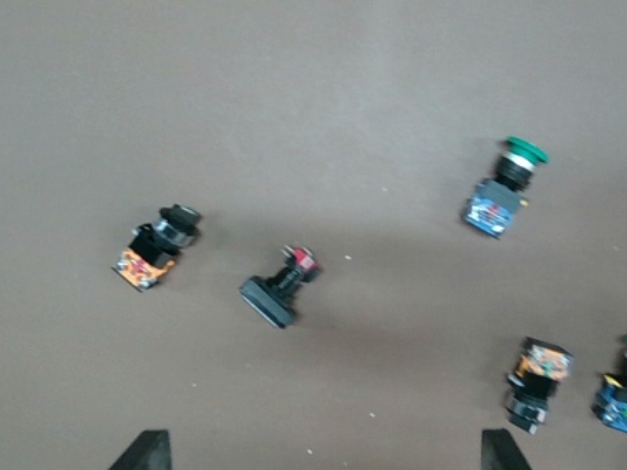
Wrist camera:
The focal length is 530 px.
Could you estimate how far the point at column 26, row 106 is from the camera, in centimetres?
Relative to the camera, the point at column 26, row 106 sits at a depth of 47.7 cm.
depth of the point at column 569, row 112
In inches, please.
The distance from the camera to the point at column 569, row 112 is 16.8 in.
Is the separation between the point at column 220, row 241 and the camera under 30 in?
Yes
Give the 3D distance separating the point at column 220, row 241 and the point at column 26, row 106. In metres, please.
Taking depth into account, the point at column 220, row 241 and the point at column 26, row 106 are 0.200 m apart.
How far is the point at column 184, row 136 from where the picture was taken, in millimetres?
The camera is separated from the point at column 184, row 136 by 464 mm.
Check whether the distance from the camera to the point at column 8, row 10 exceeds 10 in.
Yes
